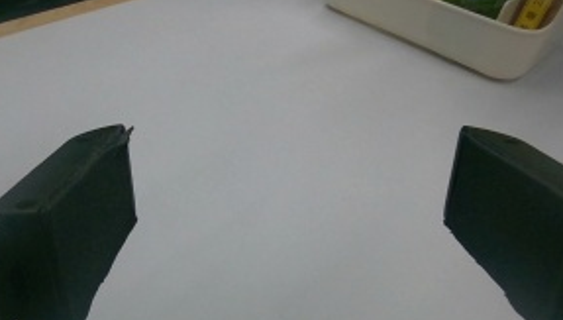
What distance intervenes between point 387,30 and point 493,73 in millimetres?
108

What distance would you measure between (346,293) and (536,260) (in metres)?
0.14

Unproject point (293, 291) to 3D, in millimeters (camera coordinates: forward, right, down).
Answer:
(212, 6, 66)

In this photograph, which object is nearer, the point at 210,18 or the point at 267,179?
the point at 267,179

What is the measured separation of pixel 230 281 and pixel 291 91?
0.18 m

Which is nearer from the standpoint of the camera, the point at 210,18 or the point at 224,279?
the point at 224,279

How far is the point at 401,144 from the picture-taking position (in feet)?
0.99

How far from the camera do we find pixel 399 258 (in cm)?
23.1

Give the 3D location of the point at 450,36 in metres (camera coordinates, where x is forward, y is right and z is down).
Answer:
(0.376, 0.145, -0.106)

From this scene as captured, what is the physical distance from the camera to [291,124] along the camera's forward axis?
0.31 meters

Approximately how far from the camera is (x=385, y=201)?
26.2 centimetres

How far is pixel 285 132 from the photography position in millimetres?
305

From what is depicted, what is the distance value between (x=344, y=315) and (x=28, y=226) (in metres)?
0.17

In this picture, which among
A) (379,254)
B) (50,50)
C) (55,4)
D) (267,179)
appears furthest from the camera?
(55,4)

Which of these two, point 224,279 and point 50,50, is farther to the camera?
point 50,50

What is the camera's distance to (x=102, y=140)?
3.66 inches

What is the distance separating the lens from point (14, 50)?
36.7 centimetres

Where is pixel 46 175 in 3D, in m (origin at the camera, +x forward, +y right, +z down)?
(0.078, -0.044, 0.003)

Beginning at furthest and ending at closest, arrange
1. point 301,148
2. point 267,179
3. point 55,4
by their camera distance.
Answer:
point 55,4, point 301,148, point 267,179

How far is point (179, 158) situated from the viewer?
0.28 meters

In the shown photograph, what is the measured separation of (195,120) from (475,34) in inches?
9.42

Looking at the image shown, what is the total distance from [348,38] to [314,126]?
14.7 cm

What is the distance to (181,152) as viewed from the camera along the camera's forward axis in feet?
0.93
